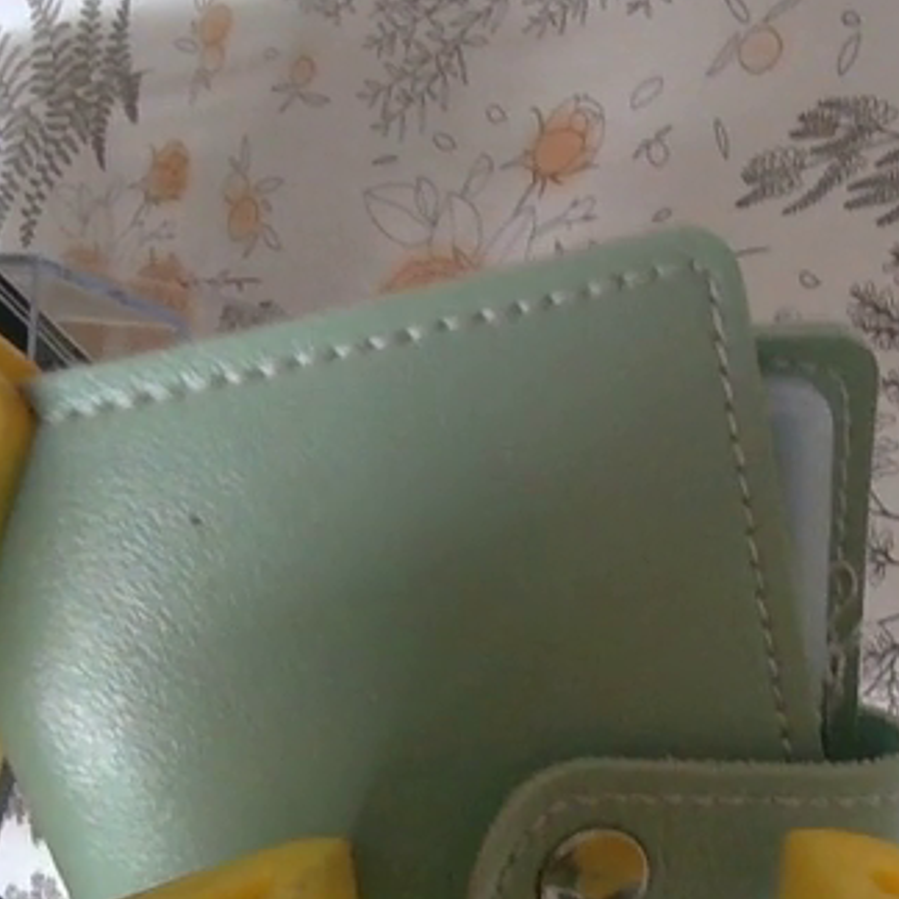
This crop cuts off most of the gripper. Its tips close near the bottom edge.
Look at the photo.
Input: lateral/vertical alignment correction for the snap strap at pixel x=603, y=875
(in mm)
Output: Right by 3 mm, up by 2 mm
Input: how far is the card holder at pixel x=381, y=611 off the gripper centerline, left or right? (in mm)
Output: Left by 15 mm
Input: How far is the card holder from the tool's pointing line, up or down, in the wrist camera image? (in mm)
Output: Up by 24 mm
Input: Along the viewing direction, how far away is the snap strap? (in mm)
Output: 92 mm
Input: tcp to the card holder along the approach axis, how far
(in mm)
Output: 6 mm
